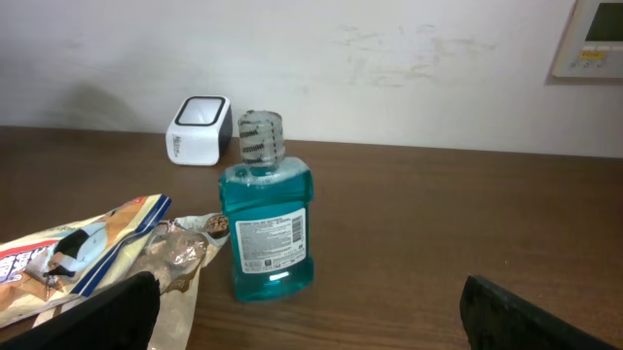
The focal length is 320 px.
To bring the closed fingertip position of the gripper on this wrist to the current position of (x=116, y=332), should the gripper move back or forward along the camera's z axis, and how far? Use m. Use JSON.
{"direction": "back", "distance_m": 0.019}

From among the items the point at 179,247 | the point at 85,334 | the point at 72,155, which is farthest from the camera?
the point at 72,155

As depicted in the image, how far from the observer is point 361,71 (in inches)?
22.23

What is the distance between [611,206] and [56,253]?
64.7 centimetres

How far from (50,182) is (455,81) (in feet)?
2.26

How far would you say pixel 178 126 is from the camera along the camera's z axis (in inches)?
20.56

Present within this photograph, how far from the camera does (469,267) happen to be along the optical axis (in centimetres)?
33.4

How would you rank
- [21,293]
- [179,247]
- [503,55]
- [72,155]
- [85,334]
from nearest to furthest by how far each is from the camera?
[85,334] < [21,293] < [179,247] < [503,55] < [72,155]

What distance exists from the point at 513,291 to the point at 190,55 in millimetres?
611

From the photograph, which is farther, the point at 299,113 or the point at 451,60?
the point at 299,113

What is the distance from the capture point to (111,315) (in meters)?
0.07

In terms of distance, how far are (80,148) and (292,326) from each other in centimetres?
57.4

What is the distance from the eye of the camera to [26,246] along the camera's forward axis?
281 mm

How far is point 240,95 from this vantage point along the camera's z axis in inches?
24.25

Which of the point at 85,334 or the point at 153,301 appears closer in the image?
the point at 85,334

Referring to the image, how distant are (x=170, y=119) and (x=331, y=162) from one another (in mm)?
360

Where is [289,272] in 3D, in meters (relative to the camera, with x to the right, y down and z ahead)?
(-0.017, 0.088, 0.281)

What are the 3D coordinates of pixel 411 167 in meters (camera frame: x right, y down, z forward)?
(0.174, -0.011, 0.537)

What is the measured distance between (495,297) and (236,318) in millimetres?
251

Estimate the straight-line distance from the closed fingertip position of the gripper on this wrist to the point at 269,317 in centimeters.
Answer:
21.1

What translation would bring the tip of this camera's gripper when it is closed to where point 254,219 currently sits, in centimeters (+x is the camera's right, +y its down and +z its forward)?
(-4.1, 0.0, 14.8)

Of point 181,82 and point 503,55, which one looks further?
point 181,82

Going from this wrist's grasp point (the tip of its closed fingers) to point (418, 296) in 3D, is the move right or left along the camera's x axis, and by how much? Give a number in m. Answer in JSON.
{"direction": "right", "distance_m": 0.105}

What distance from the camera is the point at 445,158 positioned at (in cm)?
56.8

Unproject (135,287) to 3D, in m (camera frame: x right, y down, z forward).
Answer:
(-0.046, 0.030, 0.083)

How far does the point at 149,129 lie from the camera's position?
0.68 meters

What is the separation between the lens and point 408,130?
60.7 centimetres
